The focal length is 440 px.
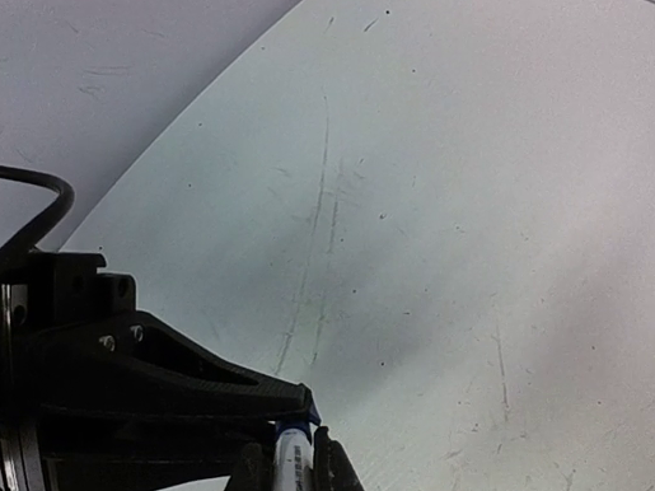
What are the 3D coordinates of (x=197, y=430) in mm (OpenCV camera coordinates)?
(-39, 57, 121)

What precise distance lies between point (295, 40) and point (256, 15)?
0.102 meters

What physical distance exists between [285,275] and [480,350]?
0.551ft

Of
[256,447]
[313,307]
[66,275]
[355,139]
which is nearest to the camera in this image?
[256,447]

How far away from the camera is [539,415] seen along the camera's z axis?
9.34 inches

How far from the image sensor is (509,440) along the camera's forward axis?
0.238 m

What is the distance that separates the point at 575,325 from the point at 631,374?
5.1cm

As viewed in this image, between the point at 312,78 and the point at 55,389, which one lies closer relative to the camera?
the point at 55,389

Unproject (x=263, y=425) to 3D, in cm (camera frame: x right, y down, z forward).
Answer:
(-1.8, 5.4, 12.4)

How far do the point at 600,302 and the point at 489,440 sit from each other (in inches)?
4.52

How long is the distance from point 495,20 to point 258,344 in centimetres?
39.4

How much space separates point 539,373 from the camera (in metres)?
0.249

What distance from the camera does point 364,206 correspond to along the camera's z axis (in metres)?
0.360

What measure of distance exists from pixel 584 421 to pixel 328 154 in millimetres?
305

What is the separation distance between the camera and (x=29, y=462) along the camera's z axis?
0.327 feet

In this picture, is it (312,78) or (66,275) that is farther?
(312,78)

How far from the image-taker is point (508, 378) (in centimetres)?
25.6

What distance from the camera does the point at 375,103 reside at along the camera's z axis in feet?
1.337

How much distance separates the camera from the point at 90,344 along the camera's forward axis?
0.113 meters

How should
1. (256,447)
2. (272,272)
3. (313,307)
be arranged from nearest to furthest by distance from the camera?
(256,447) < (313,307) < (272,272)

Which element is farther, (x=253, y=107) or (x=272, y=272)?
(x=253, y=107)

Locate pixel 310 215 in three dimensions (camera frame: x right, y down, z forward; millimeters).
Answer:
(-14, -26, 378)

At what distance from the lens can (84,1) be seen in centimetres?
40.5
